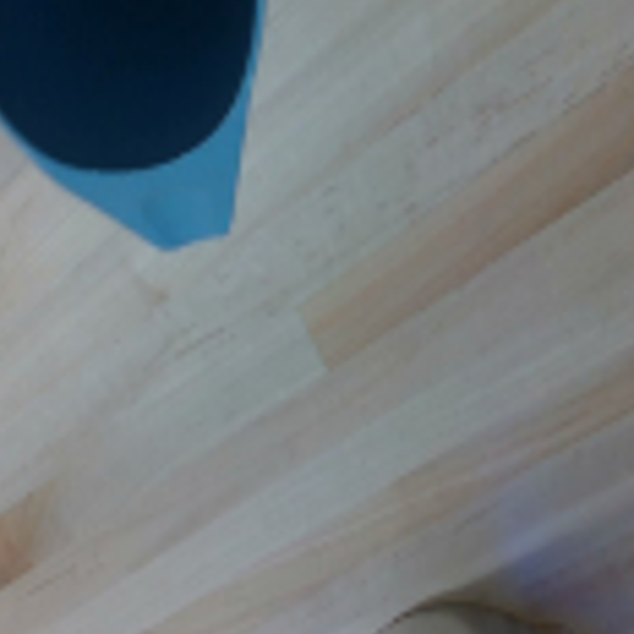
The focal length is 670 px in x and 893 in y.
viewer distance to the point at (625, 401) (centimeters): 35
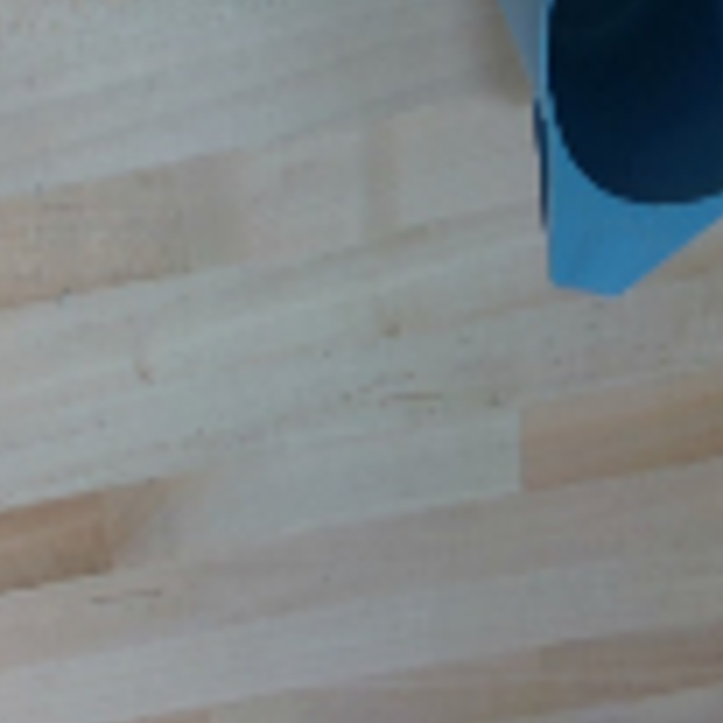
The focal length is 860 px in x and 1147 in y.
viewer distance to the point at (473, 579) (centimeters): 42
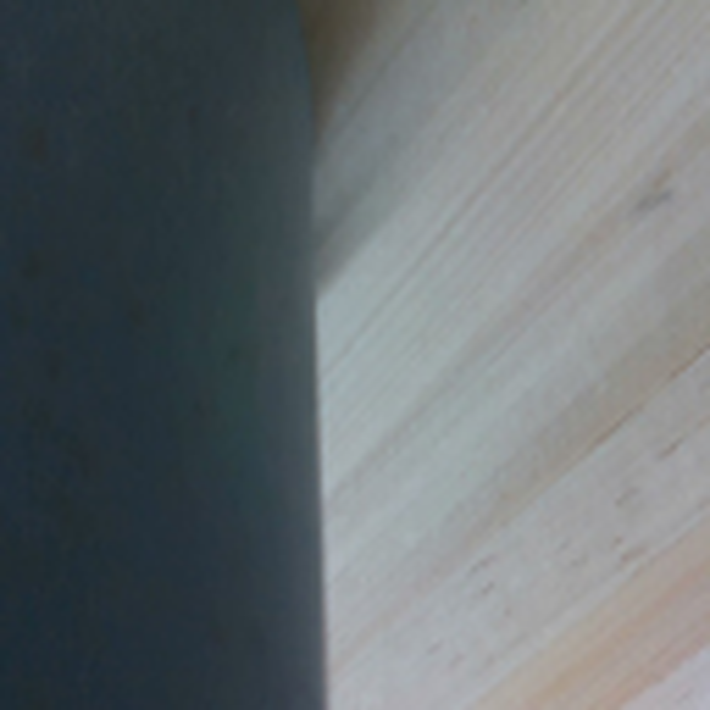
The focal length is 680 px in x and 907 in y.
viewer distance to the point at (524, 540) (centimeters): 16
